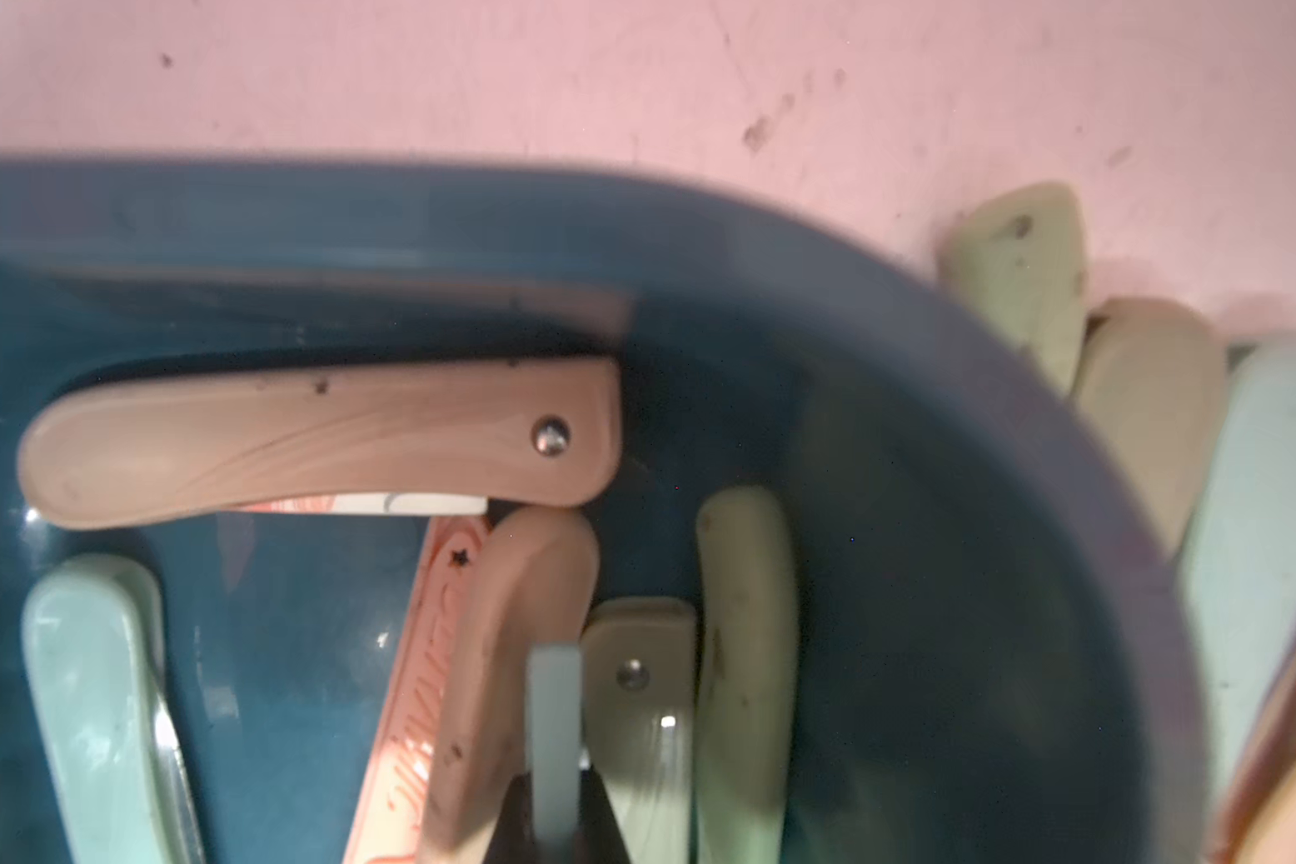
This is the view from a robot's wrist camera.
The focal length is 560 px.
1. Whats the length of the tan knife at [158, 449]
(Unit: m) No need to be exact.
About 0.10 m.
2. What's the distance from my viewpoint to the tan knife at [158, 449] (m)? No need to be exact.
About 0.09 m.
